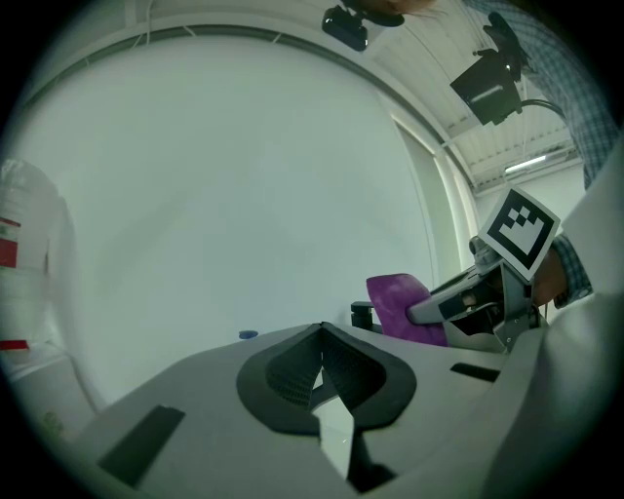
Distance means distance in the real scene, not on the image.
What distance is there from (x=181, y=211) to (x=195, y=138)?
8.88 inches

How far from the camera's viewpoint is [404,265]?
573 millimetres

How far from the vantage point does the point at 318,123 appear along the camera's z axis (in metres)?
0.490

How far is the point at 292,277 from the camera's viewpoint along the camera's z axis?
1.174 ft

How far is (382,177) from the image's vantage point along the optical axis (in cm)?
60.6

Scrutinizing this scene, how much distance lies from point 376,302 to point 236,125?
0.585 m

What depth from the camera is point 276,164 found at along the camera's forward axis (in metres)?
0.385

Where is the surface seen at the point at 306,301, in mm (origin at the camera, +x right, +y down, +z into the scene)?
(-21, 137, 365)

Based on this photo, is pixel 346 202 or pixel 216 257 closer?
pixel 216 257

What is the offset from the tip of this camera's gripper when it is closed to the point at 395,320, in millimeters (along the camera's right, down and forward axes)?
(100, 43, 62)

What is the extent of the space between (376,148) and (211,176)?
750mm

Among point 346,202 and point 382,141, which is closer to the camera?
point 346,202

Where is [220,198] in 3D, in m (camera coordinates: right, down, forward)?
(-0.225, -0.121, 0.308)

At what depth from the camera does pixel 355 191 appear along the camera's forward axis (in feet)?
1.659

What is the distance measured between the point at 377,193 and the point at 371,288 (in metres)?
0.498

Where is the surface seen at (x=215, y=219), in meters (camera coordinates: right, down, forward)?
(-0.227, -0.066, 0.298)

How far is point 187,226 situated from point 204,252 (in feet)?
0.240

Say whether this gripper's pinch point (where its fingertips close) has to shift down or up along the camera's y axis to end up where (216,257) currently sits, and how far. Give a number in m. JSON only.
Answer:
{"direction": "up", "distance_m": 0.033}

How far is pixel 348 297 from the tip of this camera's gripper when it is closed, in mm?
340

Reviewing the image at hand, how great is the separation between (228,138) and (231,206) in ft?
0.726

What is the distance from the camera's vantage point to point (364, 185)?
53.4 centimetres

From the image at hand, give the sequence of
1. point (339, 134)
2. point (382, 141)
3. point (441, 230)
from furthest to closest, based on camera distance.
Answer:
point (441, 230)
point (382, 141)
point (339, 134)

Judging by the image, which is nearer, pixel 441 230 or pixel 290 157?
pixel 290 157

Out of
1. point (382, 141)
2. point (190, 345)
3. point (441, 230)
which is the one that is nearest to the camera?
point (190, 345)

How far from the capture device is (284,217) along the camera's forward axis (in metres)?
0.372

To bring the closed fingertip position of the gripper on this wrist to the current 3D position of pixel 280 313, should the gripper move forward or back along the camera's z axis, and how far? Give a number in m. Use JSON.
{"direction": "forward", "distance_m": 0.222}

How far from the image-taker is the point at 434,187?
1.252 meters
